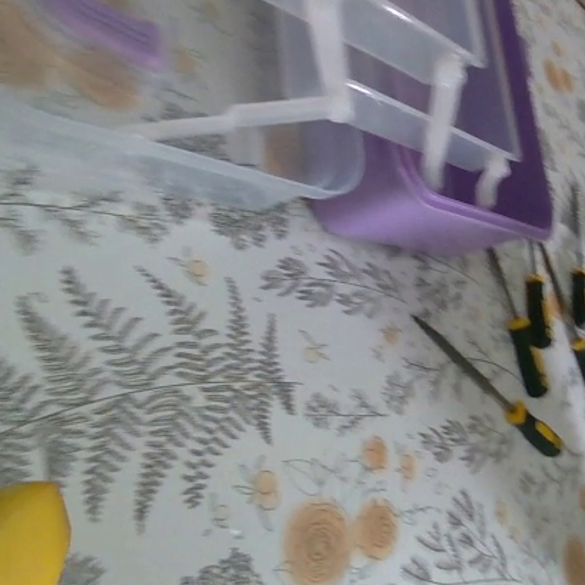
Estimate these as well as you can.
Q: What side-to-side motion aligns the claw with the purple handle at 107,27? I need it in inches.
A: Looks like 3.9 inches left.
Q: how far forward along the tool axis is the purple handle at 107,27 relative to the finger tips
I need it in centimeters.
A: About 19.0 centimeters.
